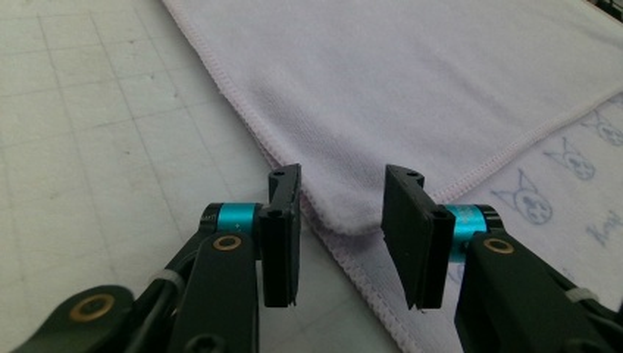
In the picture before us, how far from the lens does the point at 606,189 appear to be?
0.168 meters

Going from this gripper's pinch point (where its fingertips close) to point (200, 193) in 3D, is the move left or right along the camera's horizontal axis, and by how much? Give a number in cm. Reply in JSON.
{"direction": "left", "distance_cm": 4.8}

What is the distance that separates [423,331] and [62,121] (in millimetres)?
144

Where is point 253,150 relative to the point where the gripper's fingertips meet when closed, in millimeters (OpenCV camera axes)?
(-33, -18, 14)

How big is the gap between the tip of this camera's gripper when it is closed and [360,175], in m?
0.012

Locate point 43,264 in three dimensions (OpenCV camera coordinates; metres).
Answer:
(-0.074, 0.024, 0.087)

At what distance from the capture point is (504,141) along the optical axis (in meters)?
0.167

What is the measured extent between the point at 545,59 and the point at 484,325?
251 mm

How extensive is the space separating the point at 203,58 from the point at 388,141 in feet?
0.304

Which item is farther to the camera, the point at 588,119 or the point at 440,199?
the point at 588,119

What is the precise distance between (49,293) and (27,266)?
10mm

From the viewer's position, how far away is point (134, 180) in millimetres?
108

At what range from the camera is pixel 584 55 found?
0.842 ft

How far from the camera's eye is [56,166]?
104 millimetres

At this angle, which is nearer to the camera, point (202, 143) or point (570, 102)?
point (202, 143)

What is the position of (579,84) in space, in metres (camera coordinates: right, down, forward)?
(0.192, -0.066, 0.227)

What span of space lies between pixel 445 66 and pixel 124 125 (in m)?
0.175

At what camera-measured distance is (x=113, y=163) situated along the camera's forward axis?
0.359 feet

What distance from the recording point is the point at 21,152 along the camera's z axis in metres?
0.104

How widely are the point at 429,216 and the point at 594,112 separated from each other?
0.225 metres

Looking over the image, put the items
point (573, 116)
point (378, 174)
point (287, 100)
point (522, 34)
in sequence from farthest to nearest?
point (522, 34) > point (573, 116) > point (287, 100) > point (378, 174)

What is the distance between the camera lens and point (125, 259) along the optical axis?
93mm

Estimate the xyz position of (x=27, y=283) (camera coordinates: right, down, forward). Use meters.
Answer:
(-0.075, 0.028, 0.084)

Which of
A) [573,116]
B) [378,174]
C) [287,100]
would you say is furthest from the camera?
[573,116]

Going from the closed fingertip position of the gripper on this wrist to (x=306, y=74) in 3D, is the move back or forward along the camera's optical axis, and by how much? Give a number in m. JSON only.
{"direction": "forward", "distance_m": 0.043}

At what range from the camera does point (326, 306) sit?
3.90 inches
